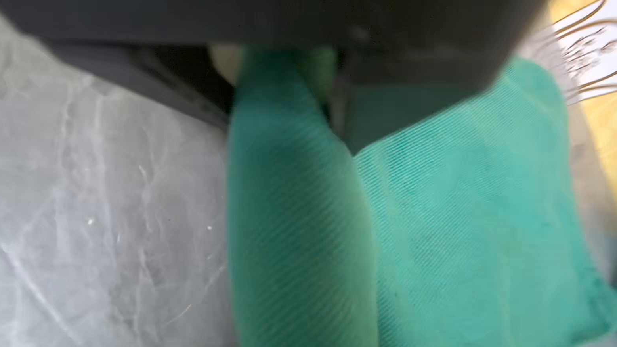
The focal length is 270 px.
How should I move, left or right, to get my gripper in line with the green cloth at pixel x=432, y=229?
The green cloth at pixel x=432, y=229? right.
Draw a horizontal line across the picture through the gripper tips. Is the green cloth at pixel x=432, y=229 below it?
No.
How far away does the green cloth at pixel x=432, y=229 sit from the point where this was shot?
5.5 in or so.
